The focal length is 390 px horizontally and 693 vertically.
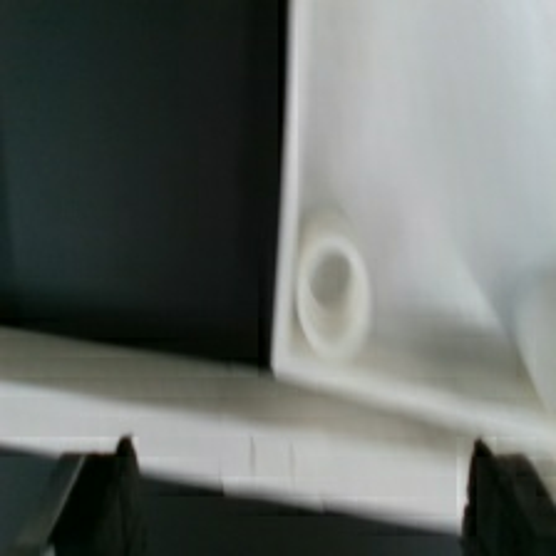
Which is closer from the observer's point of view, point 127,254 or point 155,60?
point 155,60

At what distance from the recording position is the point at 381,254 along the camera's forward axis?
21.0cm

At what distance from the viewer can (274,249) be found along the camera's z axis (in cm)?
21.2

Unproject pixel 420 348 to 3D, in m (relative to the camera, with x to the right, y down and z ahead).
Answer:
(0.077, 0.023, 0.218)

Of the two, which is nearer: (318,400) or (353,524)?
(318,400)

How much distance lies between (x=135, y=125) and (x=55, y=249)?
61 millimetres

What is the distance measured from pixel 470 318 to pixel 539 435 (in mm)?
46

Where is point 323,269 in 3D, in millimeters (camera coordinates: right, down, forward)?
(22, -1, 209)

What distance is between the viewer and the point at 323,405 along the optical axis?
0.203 meters

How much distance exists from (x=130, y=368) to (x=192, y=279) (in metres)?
0.043

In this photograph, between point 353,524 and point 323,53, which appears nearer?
point 323,53

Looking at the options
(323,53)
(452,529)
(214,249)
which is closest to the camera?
(323,53)

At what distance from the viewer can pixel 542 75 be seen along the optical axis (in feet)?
0.628

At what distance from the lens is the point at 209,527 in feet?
0.814

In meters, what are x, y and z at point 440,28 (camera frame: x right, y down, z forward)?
(0.076, -0.066, 0.188)

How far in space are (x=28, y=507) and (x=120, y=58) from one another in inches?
6.77

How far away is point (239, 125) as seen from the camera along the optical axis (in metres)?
0.199

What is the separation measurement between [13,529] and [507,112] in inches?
12.64

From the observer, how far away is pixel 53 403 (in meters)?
0.200

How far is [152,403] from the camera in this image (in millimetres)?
200

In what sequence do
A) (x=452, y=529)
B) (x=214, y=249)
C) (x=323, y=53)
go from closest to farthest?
1. (x=323, y=53)
2. (x=214, y=249)
3. (x=452, y=529)

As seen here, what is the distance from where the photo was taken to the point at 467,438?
201mm

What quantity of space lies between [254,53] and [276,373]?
9.4 centimetres
